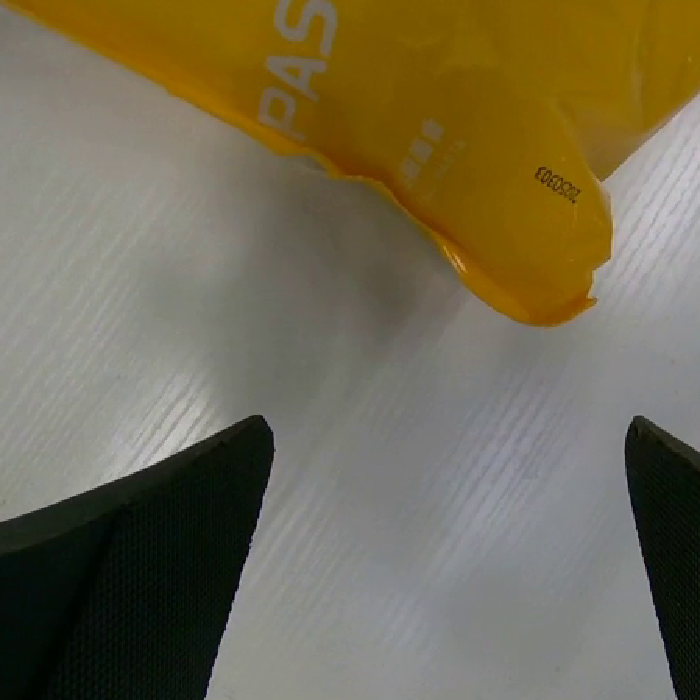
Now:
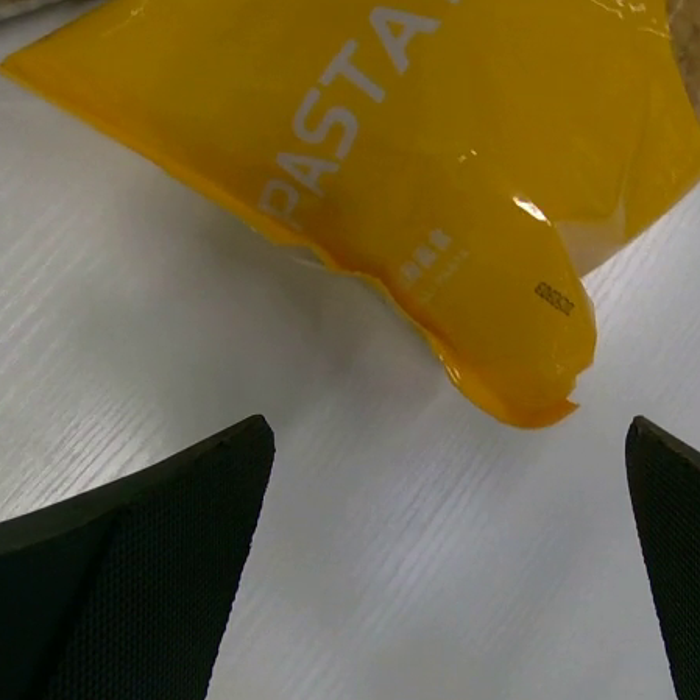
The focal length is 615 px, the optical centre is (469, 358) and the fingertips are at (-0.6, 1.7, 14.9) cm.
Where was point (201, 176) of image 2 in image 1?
[200, 92]
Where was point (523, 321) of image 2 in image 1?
[526, 211]
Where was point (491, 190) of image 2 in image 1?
[480, 72]
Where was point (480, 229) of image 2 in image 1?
[473, 115]
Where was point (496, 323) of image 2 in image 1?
[499, 215]
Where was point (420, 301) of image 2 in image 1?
[423, 200]
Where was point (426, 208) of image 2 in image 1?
[415, 98]
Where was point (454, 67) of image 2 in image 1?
out of view
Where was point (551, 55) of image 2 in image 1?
out of view
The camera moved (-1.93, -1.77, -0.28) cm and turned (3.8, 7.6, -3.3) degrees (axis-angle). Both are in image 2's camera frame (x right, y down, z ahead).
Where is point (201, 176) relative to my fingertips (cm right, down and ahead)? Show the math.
Same point in image 1: (200, 92)
Lens distortion: small
With the camera's turn undone = (200, 92) rotated by (-3.8, -7.6, 3.3) degrees = (121, 105)
Parallax in x = 121 - 201 = -80 px
Pixels from centre = 121 - 469 = -348 px
Depth = (focal length * move right - pixels from centre * move ahead) / parallax = (615 * (-1.93) - (-348) * (-0.28)) / (-80) = (-1186.95 - 97.44) / (-80) = -1284.39 / (-80) = 16.1 cm
Right of the camera = (x - centre x) * depth / focal length = (201 - 469) * 16.1 / 615 = -7.0 cm
Down from the camera = (y - centre y) * depth / focal length = (176 - 358) * 16.1 / 615 = -4.8 cm
Offset = (right, down, depth) - fingertips = (-7.0, -4.8, 16.1) - (-0.6, 1.7, 14.9) = (-6.4, -6.5, 1.2) cm
Between the fingers? no
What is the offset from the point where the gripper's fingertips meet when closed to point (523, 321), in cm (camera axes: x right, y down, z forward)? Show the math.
Same point in image 1: (526, 211)
Lens distortion: small
With the camera's turn undone = (526, 211) rotated by (-3.8, -7.6, 3.3) degrees = (451, 255)
Parallax in x = 451 - 523 = -72 px
Pixels from centre = 451 - 469 = -18 px
Depth = (focal length * move right - pixels from centre * move ahead) / parallax = (615 * (-1.93) - (-18) * (-0.28)) / (-72) = (-1186.95 - 5.04) / (-72) = -1191.99 / (-72) = 16.6 cm
Right of the camera = (x - centre x) * depth / focal length = (523 - 469) * 16.6 / 615 = 1.5 cm
Down from the camera = (y - centre y) * depth / focal length = (321 - 358) * 16.6 / 615 = -1.0 cm
Offset = (right, down, depth) - fingertips = (1.5, -1.0, 16.6) - (-0.6, 1.7, 14.9) = (2.1, -2.7, 1.7) cm
Between the fingers? no
